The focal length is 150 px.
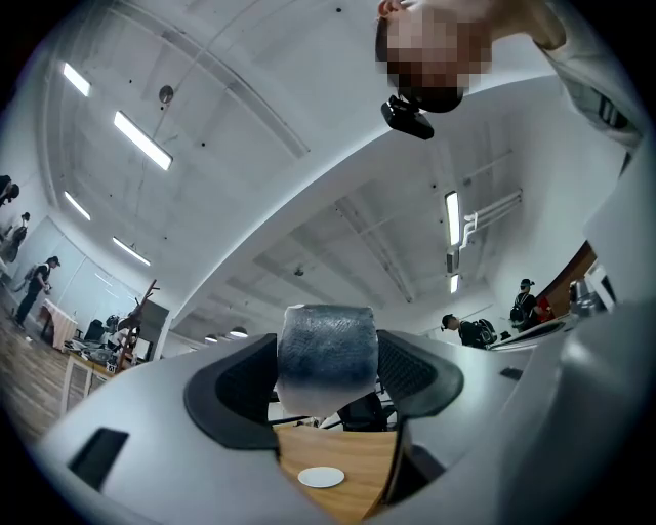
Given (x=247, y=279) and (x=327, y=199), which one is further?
(x=247, y=279)

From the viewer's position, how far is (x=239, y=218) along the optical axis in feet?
9.24

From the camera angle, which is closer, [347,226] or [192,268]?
[347,226]

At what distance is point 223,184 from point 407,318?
6878 millimetres

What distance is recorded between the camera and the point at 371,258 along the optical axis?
385.3 centimetres

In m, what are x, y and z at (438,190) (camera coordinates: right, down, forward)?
(1.950, -1.233, 2.239)

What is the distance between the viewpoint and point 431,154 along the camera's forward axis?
1.79 metres

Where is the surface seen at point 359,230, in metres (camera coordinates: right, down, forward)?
(0.615, -0.574, 2.863)

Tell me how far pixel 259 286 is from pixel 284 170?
3692 mm

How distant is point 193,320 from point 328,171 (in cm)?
850.3

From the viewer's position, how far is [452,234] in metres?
2.29

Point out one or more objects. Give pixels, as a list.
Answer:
- plate (320, 478)

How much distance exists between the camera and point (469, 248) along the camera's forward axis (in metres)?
2.68

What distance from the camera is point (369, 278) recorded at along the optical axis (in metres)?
4.54

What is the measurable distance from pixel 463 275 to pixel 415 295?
7.007 feet

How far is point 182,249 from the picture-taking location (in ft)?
10.93

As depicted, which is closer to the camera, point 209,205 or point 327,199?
point 327,199

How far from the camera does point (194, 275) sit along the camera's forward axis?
410.0cm
